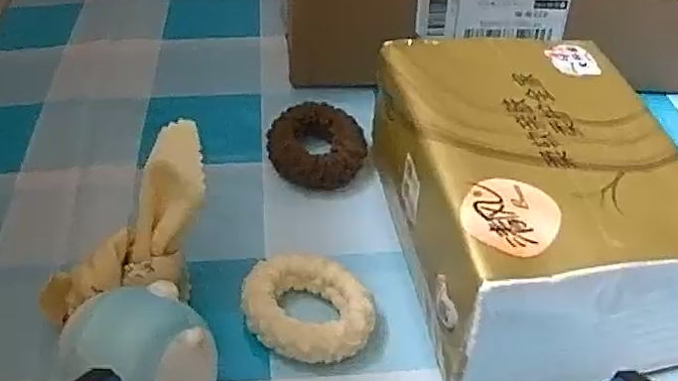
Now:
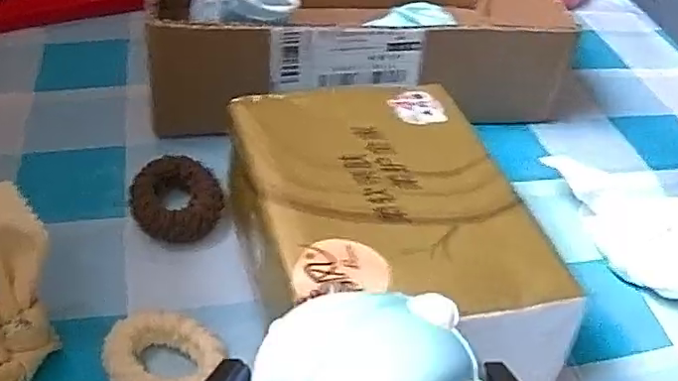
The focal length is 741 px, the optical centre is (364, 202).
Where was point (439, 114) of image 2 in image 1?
[594, 67]
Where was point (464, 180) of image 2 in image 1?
[625, 130]
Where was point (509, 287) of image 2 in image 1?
[676, 237]
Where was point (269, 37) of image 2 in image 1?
out of view
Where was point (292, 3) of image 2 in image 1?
out of view
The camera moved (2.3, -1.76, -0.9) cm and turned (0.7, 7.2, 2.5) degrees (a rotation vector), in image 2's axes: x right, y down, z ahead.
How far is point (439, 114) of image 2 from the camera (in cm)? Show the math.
Same point in image 1: (594, 67)
Lens distortion: too large to triangulate
Depth by eye ≈ 30.1 cm
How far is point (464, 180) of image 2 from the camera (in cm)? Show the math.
Same point in image 1: (625, 130)
Lens distortion: too large to triangulate
Depth by eye ≈ 26.8 cm
